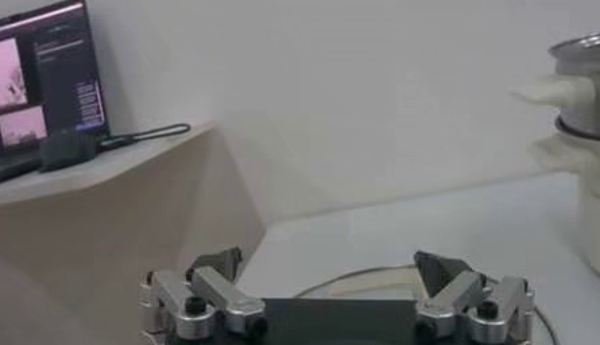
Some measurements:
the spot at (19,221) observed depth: 36.6in
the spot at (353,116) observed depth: 29.2in
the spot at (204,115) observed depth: 31.3in
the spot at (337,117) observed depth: 29.5in
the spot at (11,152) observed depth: 32.8in
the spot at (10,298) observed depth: 38.8in
